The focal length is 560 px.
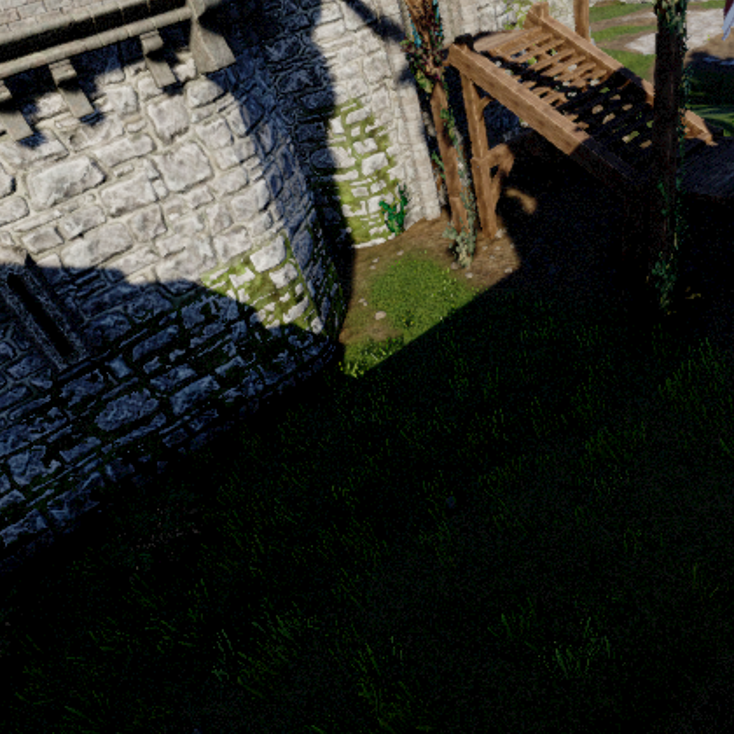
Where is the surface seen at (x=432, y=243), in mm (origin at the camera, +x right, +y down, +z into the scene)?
(2198, -4093, 18147)

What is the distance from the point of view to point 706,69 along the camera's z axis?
2262 cm

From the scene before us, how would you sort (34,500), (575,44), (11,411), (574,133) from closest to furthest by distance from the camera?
(11,411), (34,500), (574,133), (575,44)

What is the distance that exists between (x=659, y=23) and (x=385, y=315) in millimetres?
9060

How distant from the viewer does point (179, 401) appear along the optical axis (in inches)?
494

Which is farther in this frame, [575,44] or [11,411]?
[575,44]

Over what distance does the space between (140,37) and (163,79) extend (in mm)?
725

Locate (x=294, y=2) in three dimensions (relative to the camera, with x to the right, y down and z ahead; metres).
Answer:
(-1.94, -9.95, 14.93)

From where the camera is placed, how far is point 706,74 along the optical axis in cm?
2229

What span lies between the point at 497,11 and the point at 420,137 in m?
5.26

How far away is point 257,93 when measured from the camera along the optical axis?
1195 centimetres

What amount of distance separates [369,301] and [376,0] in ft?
27.8

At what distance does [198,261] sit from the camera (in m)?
11.6

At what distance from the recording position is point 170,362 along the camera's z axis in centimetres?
1209

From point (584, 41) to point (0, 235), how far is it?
14750 mm

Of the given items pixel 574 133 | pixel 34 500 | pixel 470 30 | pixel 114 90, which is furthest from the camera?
pixel 470 30

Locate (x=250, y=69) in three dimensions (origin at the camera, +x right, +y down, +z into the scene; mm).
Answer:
(-2437, -6352, 11738)

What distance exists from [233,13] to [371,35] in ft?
22.5

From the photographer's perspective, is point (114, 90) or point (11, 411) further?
point (11, 411)

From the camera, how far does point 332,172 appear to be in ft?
58.5

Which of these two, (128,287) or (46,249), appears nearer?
(46,249)

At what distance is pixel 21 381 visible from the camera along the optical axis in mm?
10607

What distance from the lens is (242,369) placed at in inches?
517
